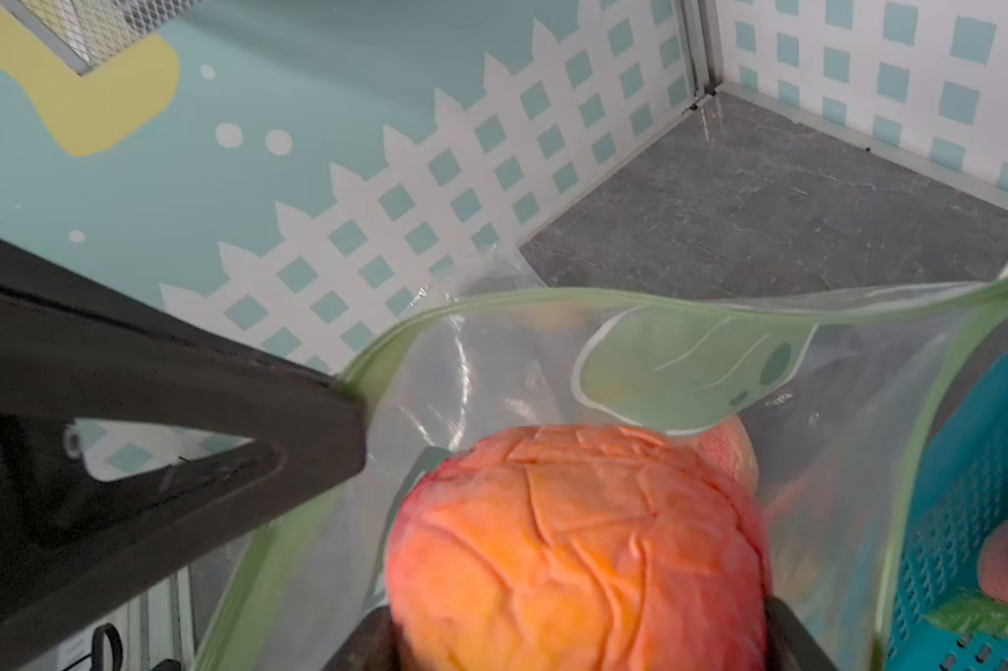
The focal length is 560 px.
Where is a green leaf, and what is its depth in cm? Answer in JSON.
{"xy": [970, 613], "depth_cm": 28.2}
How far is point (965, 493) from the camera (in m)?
0.27
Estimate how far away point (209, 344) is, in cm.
10.4
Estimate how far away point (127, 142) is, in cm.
43.3
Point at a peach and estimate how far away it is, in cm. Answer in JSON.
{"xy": [578, 562], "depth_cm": 7.9}
